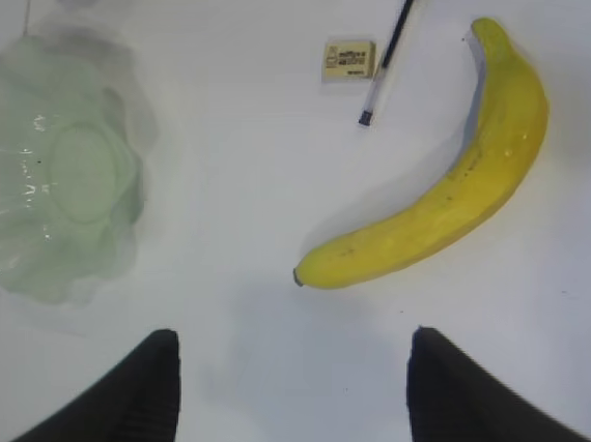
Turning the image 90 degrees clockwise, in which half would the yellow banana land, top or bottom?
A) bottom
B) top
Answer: A) bottom
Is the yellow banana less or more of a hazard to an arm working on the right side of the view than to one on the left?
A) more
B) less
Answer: A) more
